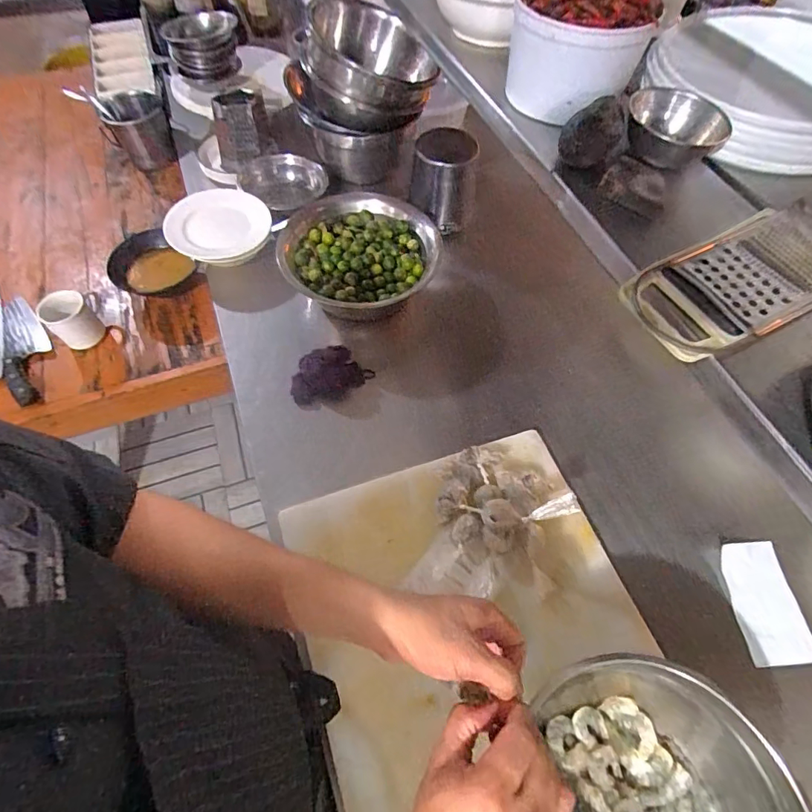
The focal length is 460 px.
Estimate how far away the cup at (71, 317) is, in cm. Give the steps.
Edge pixels: (49, 293), (92, 347)
Physical size ~ 12.3 cm
Apparent size = sqrt((92 - 49)**2 + (347 - 293)**2) = 69 px
Depth = focal length * physical size / apparent size = 460 * 12.3 / 69 = 82.0 cm
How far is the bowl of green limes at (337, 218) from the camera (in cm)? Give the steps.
Edge pixels: (275, 255), (440, 255)
Physical size ~ 30.0 cm
Apparent size = 440 - 275 = 165 px
Depth = focal length * physical size / apparent size = 460 * 30.0 / 165 = 83.6 cm
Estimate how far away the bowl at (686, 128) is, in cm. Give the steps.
Edge pixels: (626, 128), (732, 128)
Physical size ~ 12.1 cm
Apparent size = 732 - 626 = 106 px
Depth = focal length * physical size / apparent size = 460 * 12.1 / 106 = 52.5 cm
